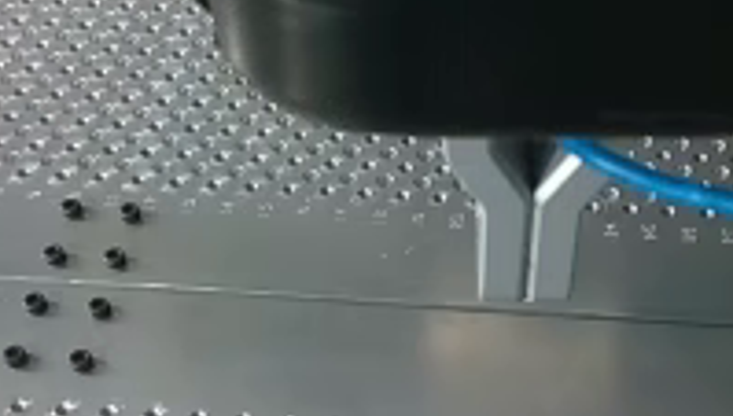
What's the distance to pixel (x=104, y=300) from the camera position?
approx. 54.6 cm

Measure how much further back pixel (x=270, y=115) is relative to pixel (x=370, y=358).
approx. 10.8 cm

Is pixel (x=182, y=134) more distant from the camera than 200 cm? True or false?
false

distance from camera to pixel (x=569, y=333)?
approx. 52.7 cm

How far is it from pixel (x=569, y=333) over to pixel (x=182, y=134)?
approx. 24.0 cm

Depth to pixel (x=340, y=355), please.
approx. 52.3 cm

